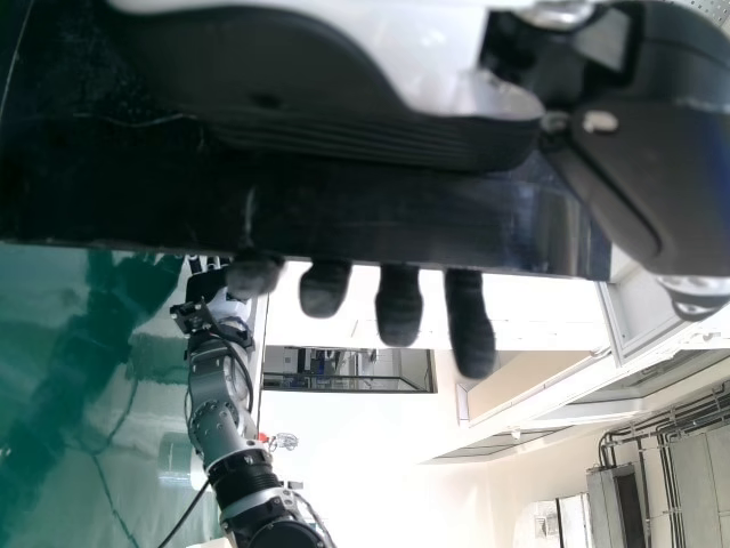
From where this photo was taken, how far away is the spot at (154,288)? 41.4 cm.
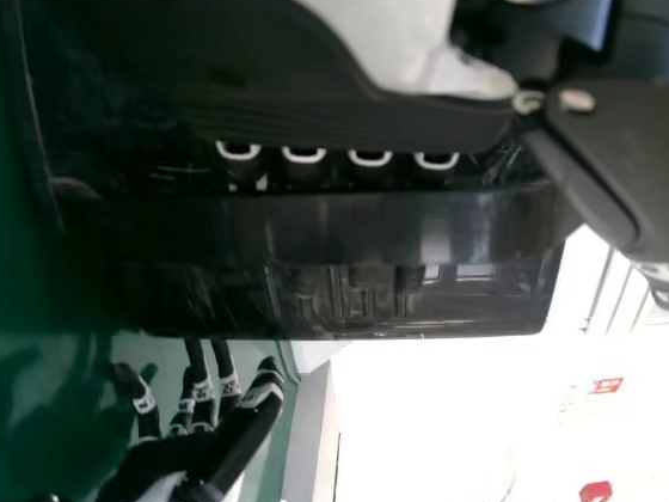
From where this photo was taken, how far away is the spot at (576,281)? 62.5 cm.
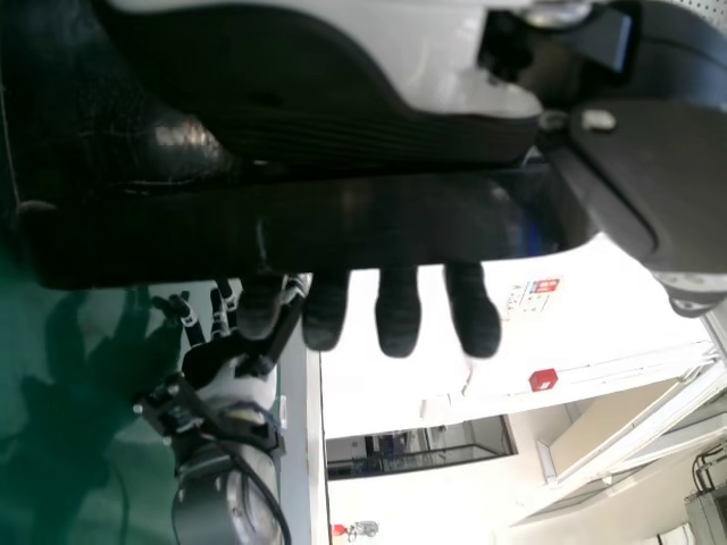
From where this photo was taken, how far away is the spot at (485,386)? 111.3 cm.
